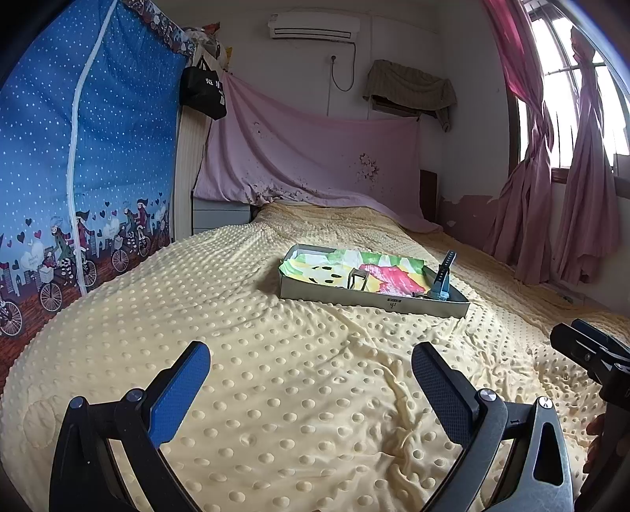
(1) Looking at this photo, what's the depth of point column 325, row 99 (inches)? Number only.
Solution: 63.4
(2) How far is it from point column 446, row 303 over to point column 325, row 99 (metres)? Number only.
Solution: 1.937
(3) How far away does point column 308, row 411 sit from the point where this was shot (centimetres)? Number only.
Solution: 18.7
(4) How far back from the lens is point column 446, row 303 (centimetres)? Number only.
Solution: 36.3
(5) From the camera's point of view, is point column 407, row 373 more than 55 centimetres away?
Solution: no
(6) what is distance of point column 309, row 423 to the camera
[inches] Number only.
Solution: 6.9
